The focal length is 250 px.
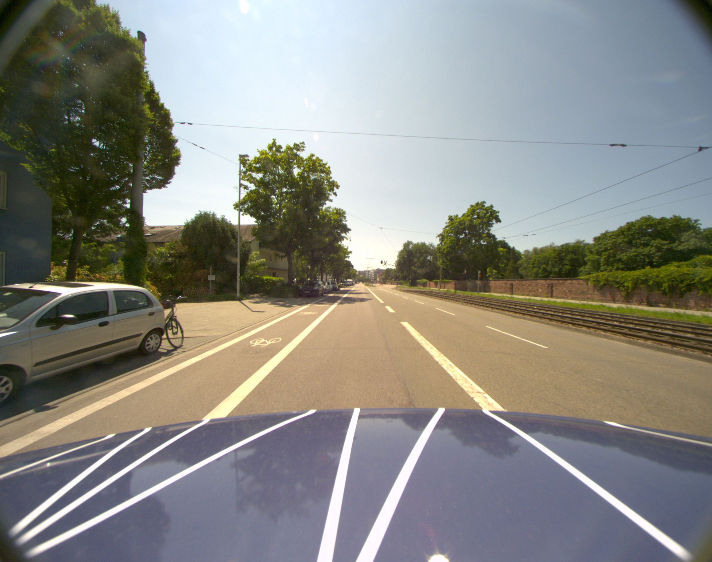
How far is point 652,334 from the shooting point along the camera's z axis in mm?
10069

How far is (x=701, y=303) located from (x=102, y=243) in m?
45.6

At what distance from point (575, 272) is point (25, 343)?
345 feet

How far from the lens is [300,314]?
12.9 m

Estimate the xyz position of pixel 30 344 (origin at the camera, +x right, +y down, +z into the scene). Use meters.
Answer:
(-4.40, 0.82, 3.37)

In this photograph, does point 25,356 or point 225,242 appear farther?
point 225,242

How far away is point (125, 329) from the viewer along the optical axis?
4690 millimetres

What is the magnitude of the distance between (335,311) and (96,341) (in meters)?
10.3

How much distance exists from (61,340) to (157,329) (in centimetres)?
175

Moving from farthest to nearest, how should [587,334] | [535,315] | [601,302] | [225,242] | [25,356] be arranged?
[601,302] → [225,242] → [535,315] → [587,334] → [25,356]

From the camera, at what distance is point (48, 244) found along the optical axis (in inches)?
381

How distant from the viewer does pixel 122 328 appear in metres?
4.69

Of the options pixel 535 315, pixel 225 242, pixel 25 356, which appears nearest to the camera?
pixel 25 356

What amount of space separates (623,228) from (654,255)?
31.8 ft

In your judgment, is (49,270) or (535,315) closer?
(49,270)

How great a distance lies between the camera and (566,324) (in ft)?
41.0

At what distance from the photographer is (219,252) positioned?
1977 cm

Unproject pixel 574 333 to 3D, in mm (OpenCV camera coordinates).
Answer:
(8498, 1941, 9803)

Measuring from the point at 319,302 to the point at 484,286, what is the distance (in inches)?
1269

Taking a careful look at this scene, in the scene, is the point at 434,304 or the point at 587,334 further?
the point at 434,304

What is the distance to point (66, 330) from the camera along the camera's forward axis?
3.64 m

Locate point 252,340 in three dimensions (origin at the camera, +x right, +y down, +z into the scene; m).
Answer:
(-3.11, 1.68, 7.39)

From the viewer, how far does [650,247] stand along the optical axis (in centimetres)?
5155
